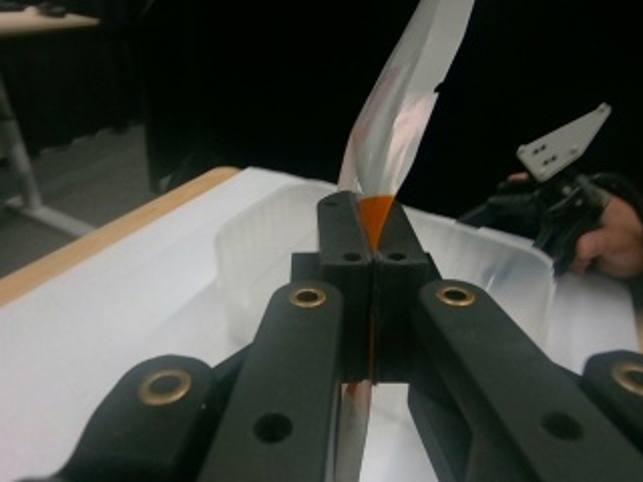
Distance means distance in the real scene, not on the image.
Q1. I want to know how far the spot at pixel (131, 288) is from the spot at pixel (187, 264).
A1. The Euclidean distance from the spot at pixel (131, 288) to the spot at pixel (187, 264) measures 6.0 centimeters.

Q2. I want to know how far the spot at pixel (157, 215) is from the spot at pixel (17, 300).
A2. The Euclidean distance from the spot at pixel (157, 215) to the spot at pixel (17, 300) measures 18.1 centimeters.

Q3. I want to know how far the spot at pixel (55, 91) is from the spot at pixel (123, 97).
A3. The Euclidean distance from the spot at pixel (55, 91) to the spot at pixel (123, 97) measures 37.0 centimeters.

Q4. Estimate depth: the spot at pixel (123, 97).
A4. From where the picture was taken, the spot at pixel (123, 97) is about 230.7 centimeters away.

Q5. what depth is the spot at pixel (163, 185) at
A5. Looking through the camera, the spot at pixel (163, 185) is about 161.5 centimeters away.

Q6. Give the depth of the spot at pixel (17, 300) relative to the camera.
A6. The depth of the spot at pixel (17, 300) is 38.2 centimeters.

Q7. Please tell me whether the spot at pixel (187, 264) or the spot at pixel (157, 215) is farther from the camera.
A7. Comparing the spot at pixel (187, 264) with the spot at pixel (157, 215), the object at greater depth is the spot at pixel (157, 215).

